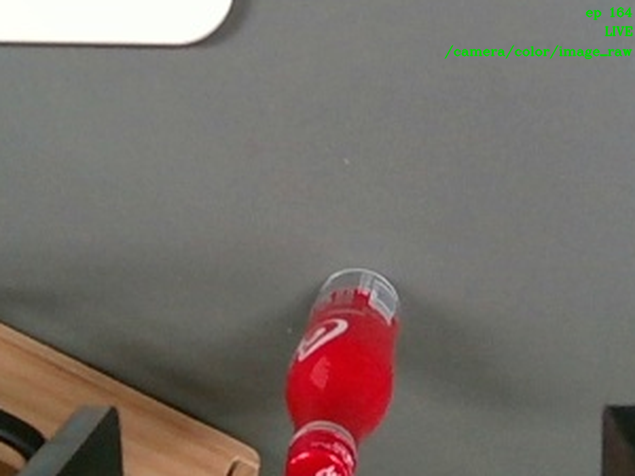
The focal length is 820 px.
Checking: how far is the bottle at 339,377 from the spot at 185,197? Somewhere around 0.167 metres.
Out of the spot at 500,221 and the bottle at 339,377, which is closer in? The bottle at 339,377, I think.
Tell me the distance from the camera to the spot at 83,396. The spot at 83,396 sits about 0.506 metres away.
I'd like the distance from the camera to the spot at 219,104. Approximately 0.484 metres.
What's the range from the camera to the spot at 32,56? 0.487 metres, roughly.
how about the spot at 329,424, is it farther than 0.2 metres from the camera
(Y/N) Y
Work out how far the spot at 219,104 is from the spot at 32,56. Looks like 0.112 metres.
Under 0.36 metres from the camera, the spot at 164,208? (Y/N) N
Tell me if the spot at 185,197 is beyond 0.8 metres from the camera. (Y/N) N
